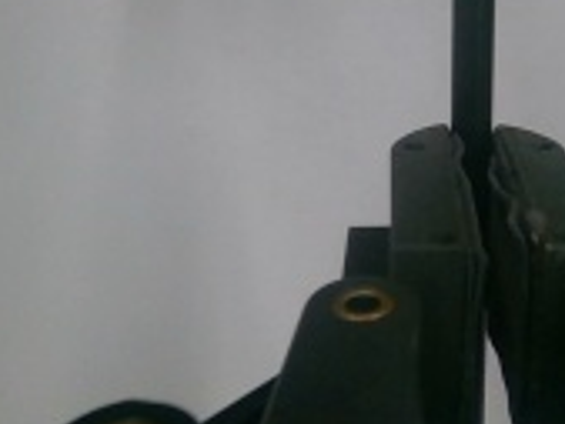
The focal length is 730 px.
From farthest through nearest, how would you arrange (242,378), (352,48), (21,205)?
1. (352,48)
2. (21,205)
3. (242,378)

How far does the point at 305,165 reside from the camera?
22.8 centimetres

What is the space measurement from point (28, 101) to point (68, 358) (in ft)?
0.278

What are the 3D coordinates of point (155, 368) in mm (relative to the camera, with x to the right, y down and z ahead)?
(-32, 41, 204)

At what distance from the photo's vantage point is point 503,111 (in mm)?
234

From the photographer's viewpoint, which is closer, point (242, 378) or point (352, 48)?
point (242, 378)

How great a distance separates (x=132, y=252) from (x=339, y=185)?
0.063 meters

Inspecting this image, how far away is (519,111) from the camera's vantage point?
0.234m

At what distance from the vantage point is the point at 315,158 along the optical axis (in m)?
0.229

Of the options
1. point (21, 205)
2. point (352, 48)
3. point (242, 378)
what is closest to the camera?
point (242, 378)

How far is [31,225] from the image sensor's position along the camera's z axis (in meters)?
0.224

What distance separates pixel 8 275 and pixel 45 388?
3.4cm

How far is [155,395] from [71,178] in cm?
7.1

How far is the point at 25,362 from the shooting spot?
20.7cm

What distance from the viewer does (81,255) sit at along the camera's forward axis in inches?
8.62

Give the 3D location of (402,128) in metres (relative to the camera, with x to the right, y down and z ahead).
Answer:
(0.039, -0.027, 0.233)

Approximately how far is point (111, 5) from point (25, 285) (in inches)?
4.01

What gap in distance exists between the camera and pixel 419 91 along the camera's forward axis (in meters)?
0.239

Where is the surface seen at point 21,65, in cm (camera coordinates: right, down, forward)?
(-8.3, -4.8, 24.9)

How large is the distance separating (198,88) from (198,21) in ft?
0.093

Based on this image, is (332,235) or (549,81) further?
(549,81)

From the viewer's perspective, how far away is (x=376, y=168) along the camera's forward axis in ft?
0.745

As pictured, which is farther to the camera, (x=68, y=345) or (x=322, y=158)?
(x=322, y=158)
